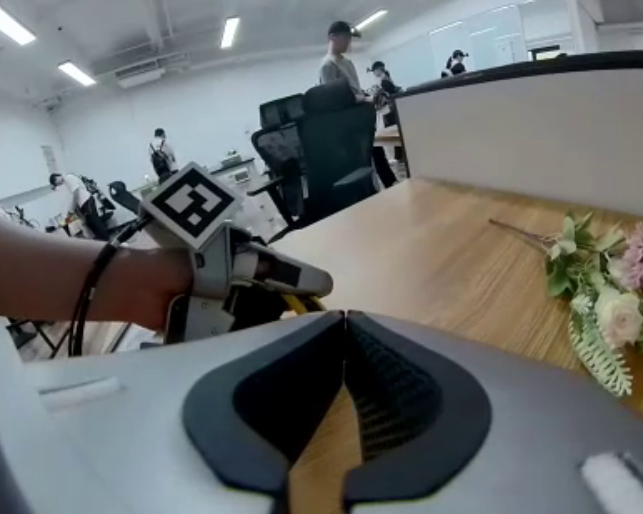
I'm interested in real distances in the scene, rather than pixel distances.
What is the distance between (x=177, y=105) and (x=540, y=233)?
5927 millimetres

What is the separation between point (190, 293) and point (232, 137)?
5565 mm

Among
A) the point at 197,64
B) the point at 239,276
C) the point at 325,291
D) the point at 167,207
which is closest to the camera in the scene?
the point at 167,207

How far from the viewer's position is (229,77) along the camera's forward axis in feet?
14.271

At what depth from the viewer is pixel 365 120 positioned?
1.106 meters

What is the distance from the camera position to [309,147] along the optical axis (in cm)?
139.7

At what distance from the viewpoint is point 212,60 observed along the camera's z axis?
406.1 cm

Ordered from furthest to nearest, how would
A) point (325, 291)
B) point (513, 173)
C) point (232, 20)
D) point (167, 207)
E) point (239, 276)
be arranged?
point (232, 20) > point (513, 173) > point (325, 291) > point (239, 276) > point (167, 207)

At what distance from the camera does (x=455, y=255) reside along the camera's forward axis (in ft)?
1.129

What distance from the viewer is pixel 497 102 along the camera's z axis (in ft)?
1.149

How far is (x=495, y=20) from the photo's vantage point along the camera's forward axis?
265.8cm

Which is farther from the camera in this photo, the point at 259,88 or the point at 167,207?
the point at 259,88

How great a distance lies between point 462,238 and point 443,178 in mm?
290

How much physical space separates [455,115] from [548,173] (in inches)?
9.46

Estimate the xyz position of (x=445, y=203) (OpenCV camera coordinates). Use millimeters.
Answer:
(263, -105, 483)

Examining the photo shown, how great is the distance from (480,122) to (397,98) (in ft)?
0.846

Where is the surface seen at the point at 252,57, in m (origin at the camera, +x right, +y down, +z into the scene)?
(-1.662, -4.247, 4.326)

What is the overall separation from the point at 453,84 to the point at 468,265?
400 millimetres

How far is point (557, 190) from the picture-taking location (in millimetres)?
340

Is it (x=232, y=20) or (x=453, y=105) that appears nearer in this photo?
(x=453, y=105)

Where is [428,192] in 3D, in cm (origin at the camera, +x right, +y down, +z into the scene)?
(25.9, -15.0, 55.4)

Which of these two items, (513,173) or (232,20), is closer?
(513,173)

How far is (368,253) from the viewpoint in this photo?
42.3 centimetres
